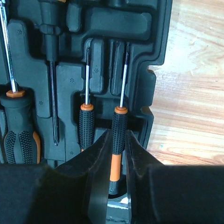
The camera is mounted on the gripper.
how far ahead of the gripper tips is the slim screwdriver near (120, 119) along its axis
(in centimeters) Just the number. 1.3
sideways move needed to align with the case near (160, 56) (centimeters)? 3.1 to the right
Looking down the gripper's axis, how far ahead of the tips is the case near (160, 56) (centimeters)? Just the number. 3.2
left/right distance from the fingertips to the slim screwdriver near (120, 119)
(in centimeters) 0.1 to the right
